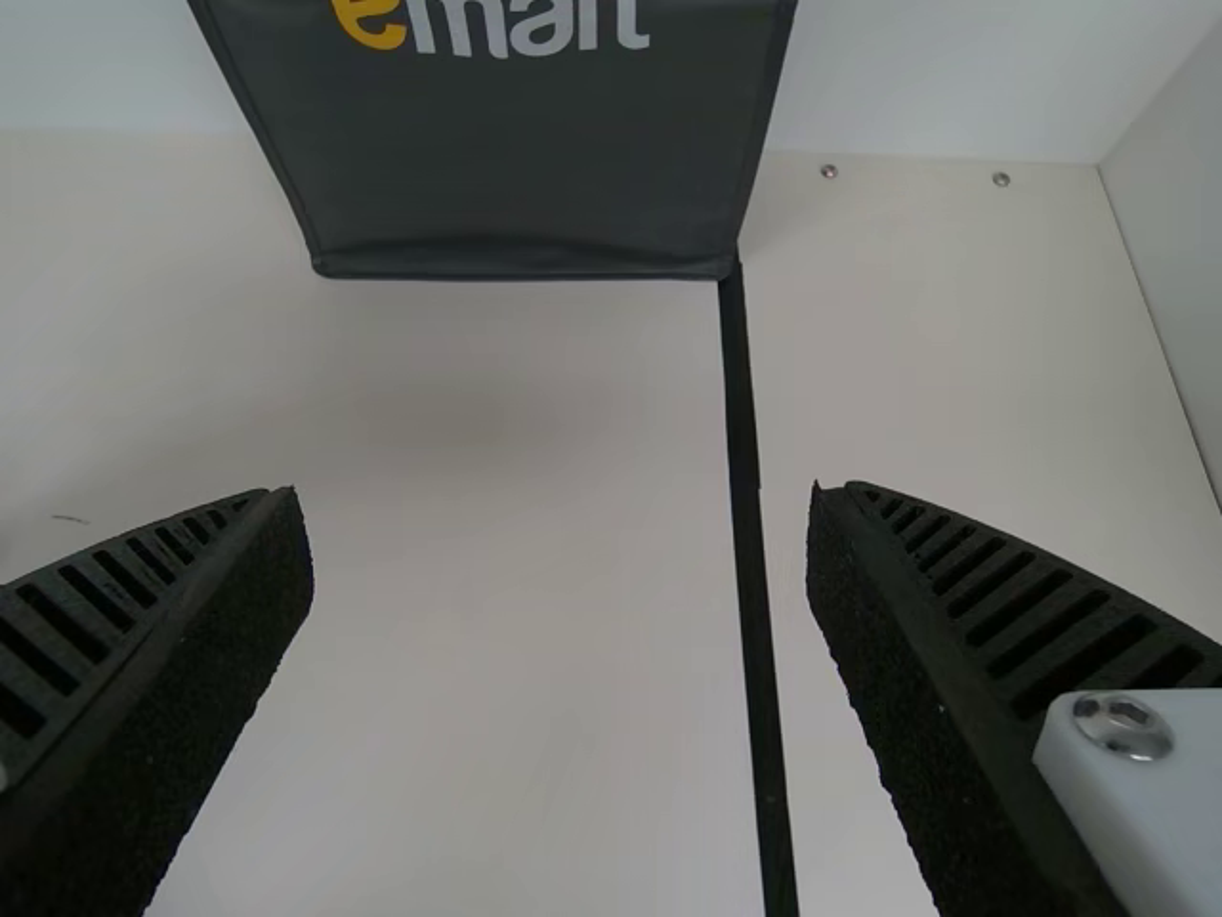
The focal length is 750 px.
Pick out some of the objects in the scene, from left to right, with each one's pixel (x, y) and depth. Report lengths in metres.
- dark gray fabric bag: [403, 138], 0.415 m
- black strap: [760, 675], 0.425 m

